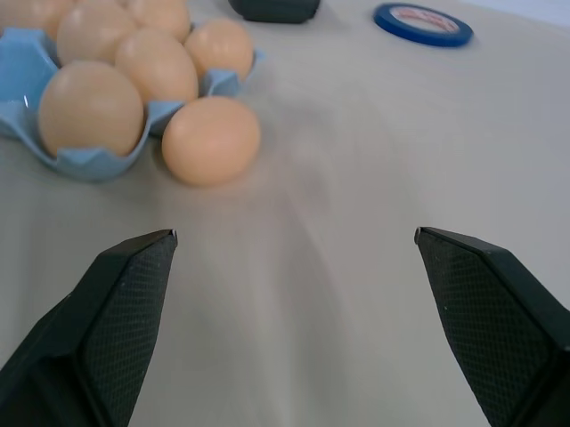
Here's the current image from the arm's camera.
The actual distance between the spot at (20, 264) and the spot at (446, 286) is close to 155 millimeters.
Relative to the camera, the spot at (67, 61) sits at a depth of 191 millimeters.
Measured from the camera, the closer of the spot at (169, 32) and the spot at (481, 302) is the spot at (481, 302).
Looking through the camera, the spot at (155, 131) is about 177 millimeters away.
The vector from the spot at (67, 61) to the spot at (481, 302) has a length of 222 millimeters.
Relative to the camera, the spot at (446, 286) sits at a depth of 87 millimeters.
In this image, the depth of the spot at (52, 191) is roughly 171 millimeters.
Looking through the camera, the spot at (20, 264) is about 140 millimeters away.
